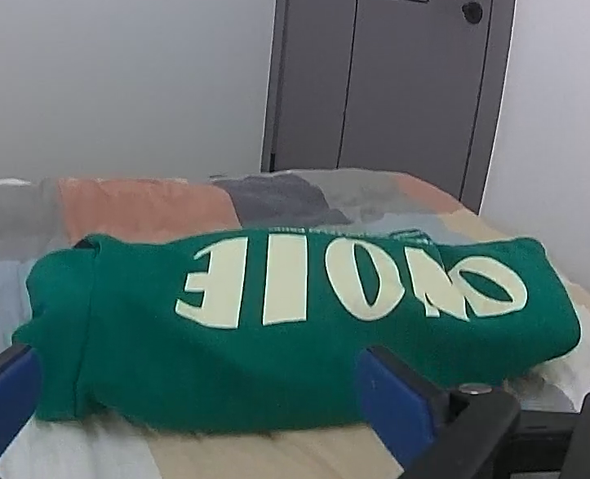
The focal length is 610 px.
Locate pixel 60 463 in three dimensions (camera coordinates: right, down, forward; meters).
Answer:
(-0.176, 0.178, 0.421)

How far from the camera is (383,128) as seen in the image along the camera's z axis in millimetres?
1697

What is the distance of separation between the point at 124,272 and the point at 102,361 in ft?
0.268

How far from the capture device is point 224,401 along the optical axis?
473 millimetres

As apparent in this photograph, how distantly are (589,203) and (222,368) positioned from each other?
1.000 m

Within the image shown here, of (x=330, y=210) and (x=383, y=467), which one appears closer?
(x=383, y=467)

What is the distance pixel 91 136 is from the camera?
5.956 feet

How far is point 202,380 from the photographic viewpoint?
18.40 inches

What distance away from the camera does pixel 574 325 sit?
1.832 feet

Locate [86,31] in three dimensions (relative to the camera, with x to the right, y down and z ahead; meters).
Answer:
(-0.618, -0.630, 1.660)

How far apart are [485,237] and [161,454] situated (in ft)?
2.043

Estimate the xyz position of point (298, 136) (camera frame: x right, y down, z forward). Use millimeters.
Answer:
(14, -345, 2013)

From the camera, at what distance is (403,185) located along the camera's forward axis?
1044 mm

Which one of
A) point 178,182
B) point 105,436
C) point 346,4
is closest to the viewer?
point 105,436

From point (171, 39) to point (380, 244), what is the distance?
1458 mm

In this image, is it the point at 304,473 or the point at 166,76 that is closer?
the point at 304,473

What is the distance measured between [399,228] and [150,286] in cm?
48.1

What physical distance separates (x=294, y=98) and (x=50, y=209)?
1.367m

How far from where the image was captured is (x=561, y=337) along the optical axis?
1.804ft

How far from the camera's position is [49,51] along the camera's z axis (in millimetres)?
1627

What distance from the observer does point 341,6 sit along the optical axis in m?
1.729

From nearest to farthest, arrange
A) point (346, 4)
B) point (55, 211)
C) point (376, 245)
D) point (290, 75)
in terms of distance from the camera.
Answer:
point (376, 245), point (55, 211), point (346, 4), point (290, 75)

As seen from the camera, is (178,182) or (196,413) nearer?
(196,413)
